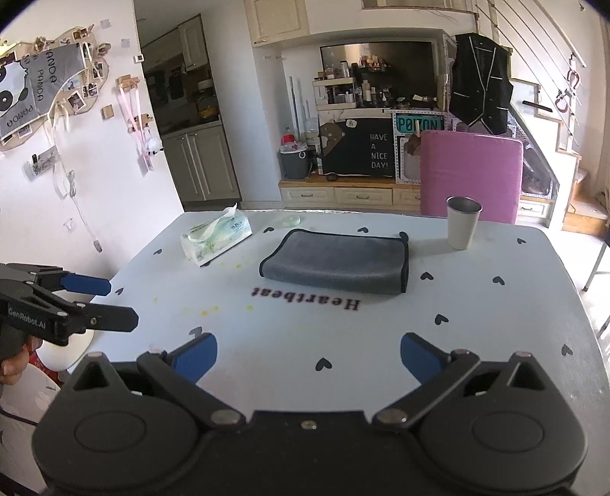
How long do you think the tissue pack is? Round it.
19cm

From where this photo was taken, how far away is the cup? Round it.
58cm

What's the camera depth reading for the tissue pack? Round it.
67cm

